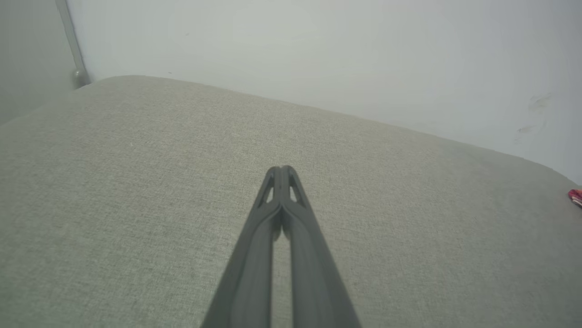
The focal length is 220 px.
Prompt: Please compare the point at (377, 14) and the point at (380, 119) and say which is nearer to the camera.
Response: The point at (377, 14)

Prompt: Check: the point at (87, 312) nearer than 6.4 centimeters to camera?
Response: No

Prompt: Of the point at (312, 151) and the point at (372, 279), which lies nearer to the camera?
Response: The point at (372, 279)

